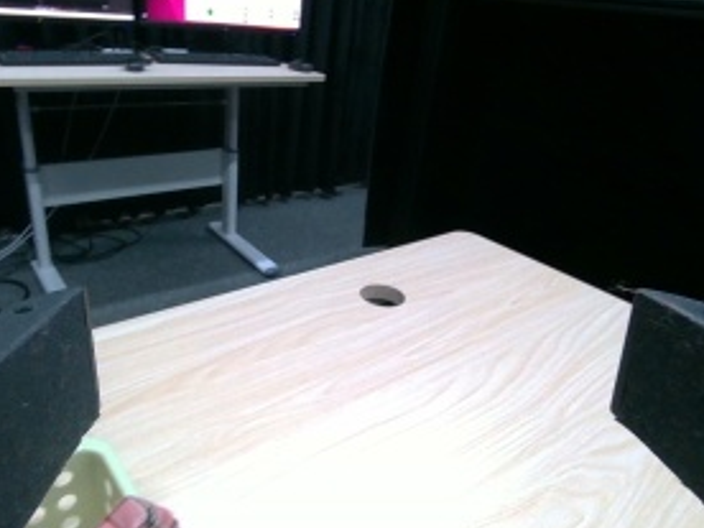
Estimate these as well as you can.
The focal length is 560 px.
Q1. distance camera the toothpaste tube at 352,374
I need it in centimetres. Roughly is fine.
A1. This image doesn't seem to have a toothpaste tube in it.

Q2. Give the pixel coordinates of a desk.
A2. 136,80

